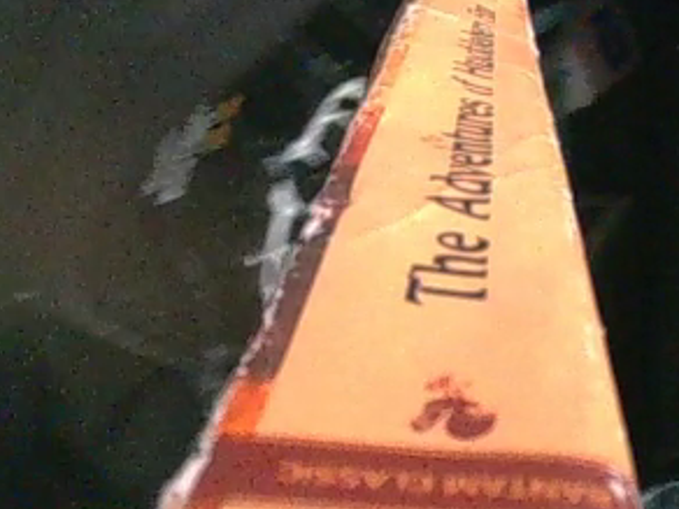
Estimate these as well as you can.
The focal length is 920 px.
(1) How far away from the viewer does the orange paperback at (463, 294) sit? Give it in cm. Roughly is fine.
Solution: I'd say 7 centimeters.
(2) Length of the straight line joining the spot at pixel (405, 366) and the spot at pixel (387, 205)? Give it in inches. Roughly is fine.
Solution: Roughly 1 inch.
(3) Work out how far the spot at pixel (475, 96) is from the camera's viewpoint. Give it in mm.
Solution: It's roughly 106 millimeters from the lens.
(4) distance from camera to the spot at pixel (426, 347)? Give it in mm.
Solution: 62 millimeters.
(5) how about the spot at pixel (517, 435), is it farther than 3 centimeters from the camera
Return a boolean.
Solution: True
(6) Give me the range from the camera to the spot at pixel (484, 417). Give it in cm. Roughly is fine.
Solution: The depth is 6 centimeters.
